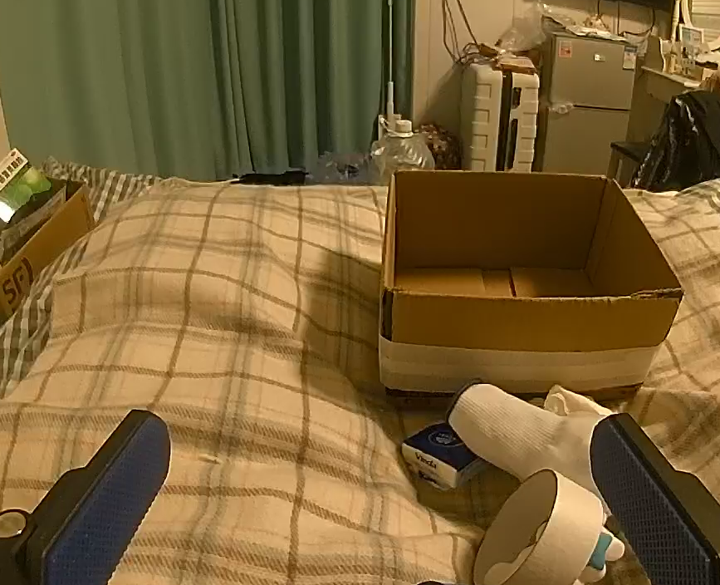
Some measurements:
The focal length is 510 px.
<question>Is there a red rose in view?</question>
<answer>no</answer>
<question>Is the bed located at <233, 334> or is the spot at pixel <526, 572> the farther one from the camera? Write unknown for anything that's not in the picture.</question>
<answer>the bed located at <233, 334></answer>
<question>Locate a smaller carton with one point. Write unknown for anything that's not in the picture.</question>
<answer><9, 259></answer>
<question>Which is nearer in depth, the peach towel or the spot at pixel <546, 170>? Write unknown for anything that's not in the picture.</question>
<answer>unknown</answer>
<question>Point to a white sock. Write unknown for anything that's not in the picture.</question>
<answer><520, 430></answer>
